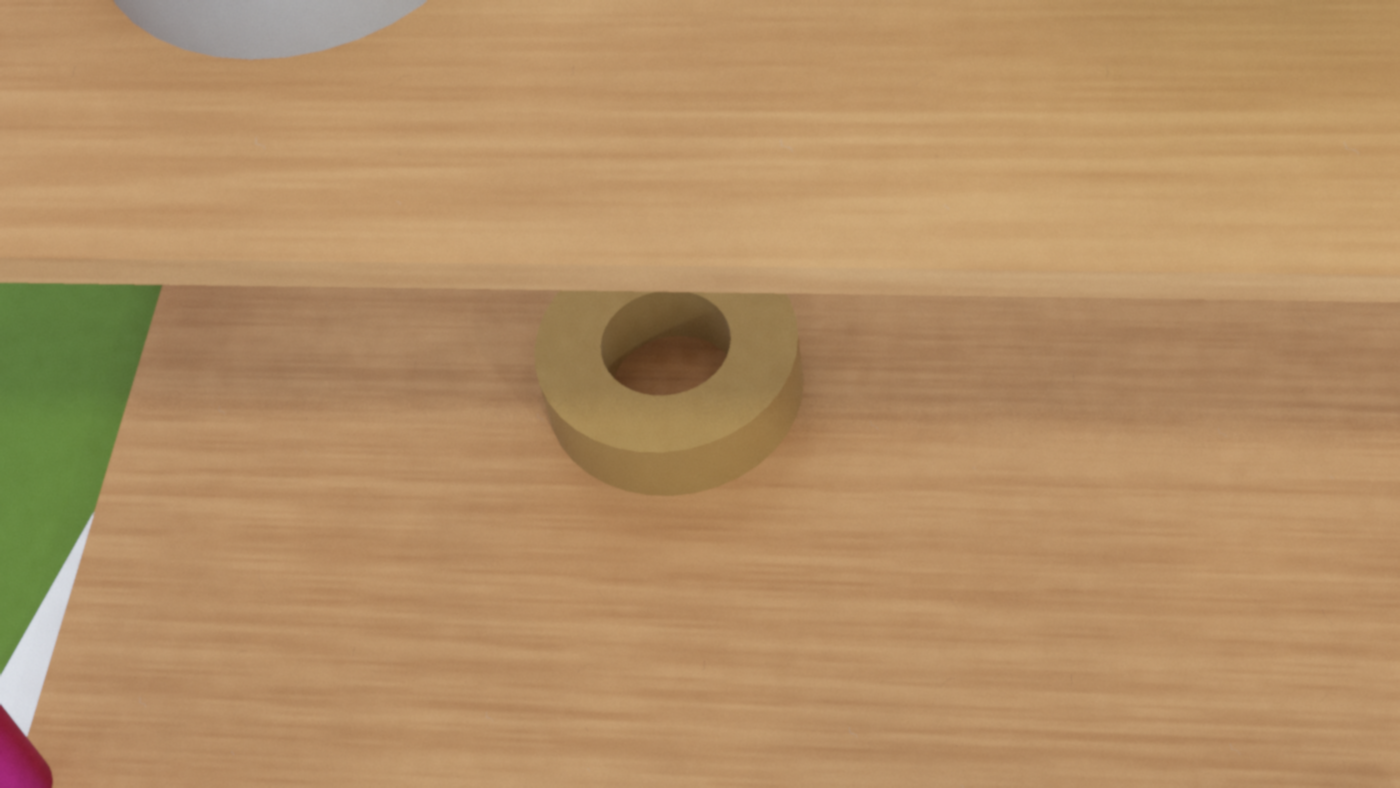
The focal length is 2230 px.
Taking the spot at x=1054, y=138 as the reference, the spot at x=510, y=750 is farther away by 171 millimetres.
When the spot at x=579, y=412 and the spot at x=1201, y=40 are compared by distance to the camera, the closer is the spot at x=1201, y=40.
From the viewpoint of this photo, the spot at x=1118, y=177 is 329 millimetres away.
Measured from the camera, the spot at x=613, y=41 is 357 millimetres away.
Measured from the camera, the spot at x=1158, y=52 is 343 millimetres away.
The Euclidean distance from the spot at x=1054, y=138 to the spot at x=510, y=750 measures 230 millimetres.
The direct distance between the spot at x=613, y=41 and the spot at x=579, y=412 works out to 189 millimetres.
